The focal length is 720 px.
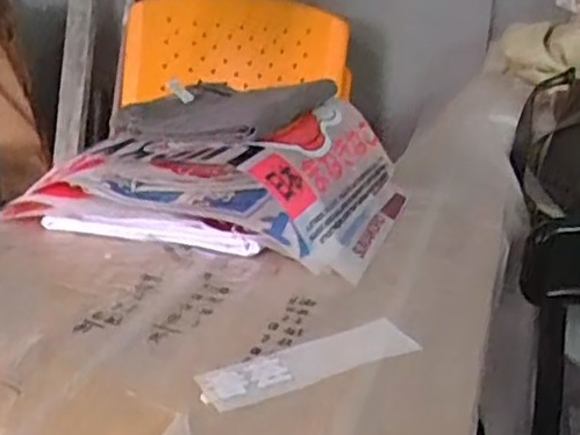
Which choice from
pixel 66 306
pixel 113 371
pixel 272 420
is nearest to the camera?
pixel 272 420

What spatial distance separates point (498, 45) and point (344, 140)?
0.671 metres

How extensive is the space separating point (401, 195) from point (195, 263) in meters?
0.289

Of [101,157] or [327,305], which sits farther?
[101,157]

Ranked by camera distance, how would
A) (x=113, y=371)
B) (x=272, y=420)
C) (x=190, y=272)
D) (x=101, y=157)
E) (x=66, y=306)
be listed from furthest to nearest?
(x=101, y=157)
(x=190, y=272)
(x=66, y=306)
(x=113, y=371)
(x=272, y=420)

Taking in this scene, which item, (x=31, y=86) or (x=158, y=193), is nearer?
(x=158, y=193)

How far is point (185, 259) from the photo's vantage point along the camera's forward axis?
0.731 m

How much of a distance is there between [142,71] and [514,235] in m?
0.944

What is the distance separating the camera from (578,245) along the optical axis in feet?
3.019

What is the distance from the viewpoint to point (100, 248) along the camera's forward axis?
768 mm

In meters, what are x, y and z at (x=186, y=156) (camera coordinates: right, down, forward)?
(-0.105, -0.062, 0.737)

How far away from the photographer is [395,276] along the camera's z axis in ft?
2.367

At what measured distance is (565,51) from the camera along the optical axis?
1.271m

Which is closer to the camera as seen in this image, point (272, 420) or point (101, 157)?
point (272, 420)

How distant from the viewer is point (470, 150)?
1159 mm

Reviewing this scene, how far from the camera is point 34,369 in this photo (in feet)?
1.824

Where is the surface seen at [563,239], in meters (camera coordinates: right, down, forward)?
(0.348, 0.027, 0.917)

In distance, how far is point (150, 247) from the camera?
758 mm

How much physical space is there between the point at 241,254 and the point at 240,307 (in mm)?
110

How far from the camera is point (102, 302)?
2.147ft

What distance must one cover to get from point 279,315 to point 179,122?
0.902 feet

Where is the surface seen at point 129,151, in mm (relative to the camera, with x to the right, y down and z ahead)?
(-168, -69, 759)

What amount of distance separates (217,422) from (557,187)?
0.752m
